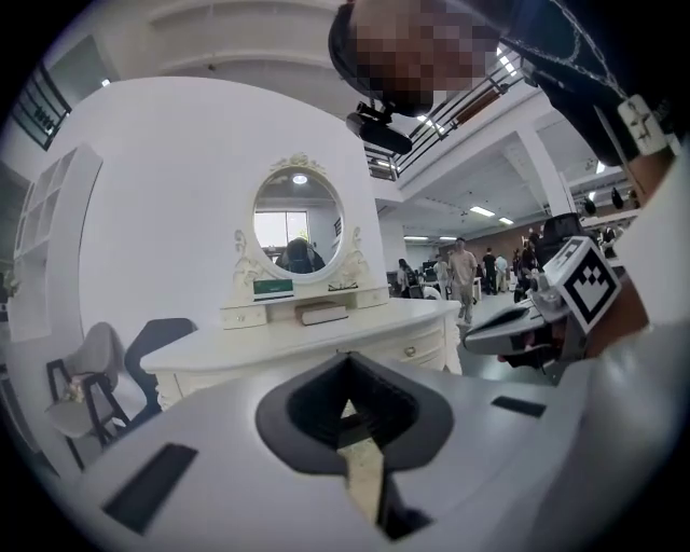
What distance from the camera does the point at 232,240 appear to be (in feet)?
1.850

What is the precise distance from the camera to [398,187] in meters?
2.498

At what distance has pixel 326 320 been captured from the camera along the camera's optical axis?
49.3cm

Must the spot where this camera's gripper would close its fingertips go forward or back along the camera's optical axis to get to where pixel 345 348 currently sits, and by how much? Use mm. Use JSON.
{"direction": "forward", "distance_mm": 266}

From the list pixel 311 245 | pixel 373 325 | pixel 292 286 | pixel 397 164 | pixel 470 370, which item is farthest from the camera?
pixel 397 164

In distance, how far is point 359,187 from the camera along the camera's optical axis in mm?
802

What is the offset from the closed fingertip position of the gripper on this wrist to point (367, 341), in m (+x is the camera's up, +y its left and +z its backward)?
(-0.109, -0.050, -0.286)

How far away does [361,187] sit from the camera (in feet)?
2.658

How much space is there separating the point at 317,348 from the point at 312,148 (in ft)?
2.960

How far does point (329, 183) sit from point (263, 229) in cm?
37.7

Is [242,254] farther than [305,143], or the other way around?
[305,143]

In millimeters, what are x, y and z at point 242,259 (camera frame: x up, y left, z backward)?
(71, 398, -570)

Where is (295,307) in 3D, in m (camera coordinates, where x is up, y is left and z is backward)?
(-0.108, 0.173, -0.562)

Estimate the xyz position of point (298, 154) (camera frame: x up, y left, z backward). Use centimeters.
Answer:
(58.7, 22.1, -65.2)

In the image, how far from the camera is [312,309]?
49.4cm

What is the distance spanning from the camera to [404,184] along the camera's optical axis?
243.7 cm

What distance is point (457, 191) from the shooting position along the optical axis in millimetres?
2453

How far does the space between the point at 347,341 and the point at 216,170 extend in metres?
0.873

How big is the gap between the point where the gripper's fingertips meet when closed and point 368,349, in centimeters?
32.0

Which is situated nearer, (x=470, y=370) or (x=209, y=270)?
(x=209, y=270)

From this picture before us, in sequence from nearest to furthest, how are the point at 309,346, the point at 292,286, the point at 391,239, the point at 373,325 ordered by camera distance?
the point at 309,346 → the point at 373,325 → the point at 292,286 → the point at 391,239

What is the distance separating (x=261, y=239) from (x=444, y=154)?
2.700 meters

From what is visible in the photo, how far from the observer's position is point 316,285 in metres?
0.663

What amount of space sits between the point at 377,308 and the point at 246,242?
1.921 ft

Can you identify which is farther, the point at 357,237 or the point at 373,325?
the point at 357,237

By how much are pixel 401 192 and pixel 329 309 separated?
109.60 inches

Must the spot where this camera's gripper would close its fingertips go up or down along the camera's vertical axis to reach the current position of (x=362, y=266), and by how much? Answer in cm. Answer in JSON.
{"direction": "up", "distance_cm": 10.5}
